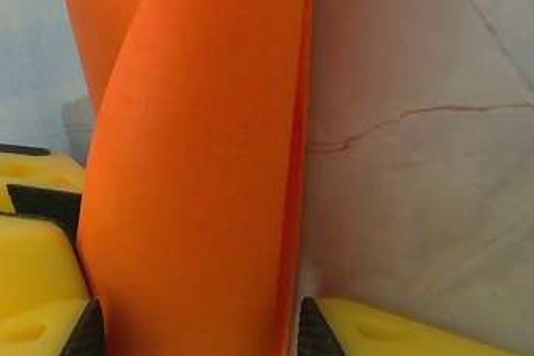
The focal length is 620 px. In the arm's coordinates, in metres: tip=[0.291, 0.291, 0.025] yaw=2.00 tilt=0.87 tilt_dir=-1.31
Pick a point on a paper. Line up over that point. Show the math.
Paper: pixel (172, 38)
Spot straight below the gripper: (200, 330)
Gap right in the picture ≈ 0.001 m
Gap up in the picture ≈ 0.046 m
Picture right, in the arm's axes = (cos(yaw), sin(yaw)) = (cos(2.00), sin(2.00)) = (-0.416, 0.909)
Picture up, in the arm's axes = (-sin(yaw), cos(yaw)) = (-0.909, -0.416)
Move = gap right × picture right + gap up × picture up = 0.001 × (-0.416, 0.909) + 0.046 × (-0.909, -0.416) = (-0.042, -0.018) m
Target = tip + move = (0.291, 0.291) + (-0.042, -0.018) = (0.249, 0.273) m
Length of the move = √((-0.042)² + (-0.018)²) = 0.046 m
Lined up before moving (within 0.02 m)? 0.046 ≥ 0.02, so no
